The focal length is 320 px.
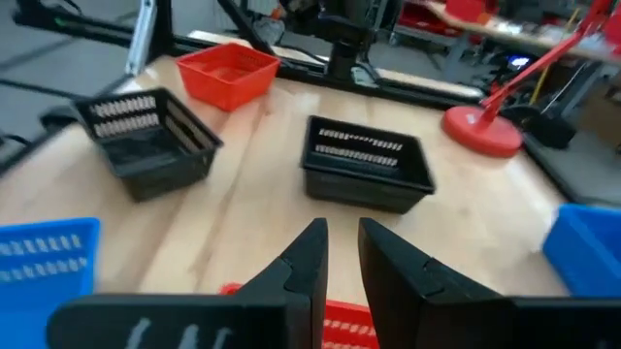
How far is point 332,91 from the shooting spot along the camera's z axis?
2.078ft

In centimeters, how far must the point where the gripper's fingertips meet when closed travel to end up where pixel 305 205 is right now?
26.4

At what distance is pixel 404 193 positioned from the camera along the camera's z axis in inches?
13.81

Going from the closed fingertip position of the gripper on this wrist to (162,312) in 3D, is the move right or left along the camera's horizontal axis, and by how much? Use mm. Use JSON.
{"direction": "left", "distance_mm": 27}

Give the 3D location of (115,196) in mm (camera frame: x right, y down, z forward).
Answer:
(-204, 19, 328)

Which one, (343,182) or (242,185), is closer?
(343,182)

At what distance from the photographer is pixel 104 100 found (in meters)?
0.371

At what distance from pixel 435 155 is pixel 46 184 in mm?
518

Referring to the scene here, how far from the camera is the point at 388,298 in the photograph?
76 millimetres

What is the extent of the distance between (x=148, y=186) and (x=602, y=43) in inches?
116.79

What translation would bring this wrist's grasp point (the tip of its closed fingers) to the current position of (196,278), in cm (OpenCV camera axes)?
(-11.2, 7.0, 16.7)

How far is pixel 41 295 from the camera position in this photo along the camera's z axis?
0.786ft

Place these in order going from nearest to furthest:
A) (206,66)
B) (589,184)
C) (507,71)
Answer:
(206,66) < (589,184) < (507,71)

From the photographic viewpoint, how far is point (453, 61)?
8.730 ft

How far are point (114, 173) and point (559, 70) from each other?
148.02 inches

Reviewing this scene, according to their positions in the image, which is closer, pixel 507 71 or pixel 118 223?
pixel 118 223

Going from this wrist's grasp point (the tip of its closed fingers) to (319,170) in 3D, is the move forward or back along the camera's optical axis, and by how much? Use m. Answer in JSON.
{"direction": "forward", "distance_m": 0.226}

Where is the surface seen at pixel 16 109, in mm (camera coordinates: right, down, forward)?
(-1579, -371, 1677)

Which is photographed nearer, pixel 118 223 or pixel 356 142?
pixel 118 223

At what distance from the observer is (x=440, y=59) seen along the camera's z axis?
3.628 metres

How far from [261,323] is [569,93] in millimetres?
3538

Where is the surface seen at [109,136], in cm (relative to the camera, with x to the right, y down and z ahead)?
(-25.2, -5.2, 38.9)

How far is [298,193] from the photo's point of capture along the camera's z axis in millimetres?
385

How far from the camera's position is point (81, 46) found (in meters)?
2.430

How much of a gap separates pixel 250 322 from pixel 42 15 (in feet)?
2.671

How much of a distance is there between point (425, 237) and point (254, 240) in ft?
0.646

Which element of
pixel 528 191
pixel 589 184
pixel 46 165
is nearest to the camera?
pixel 46 165
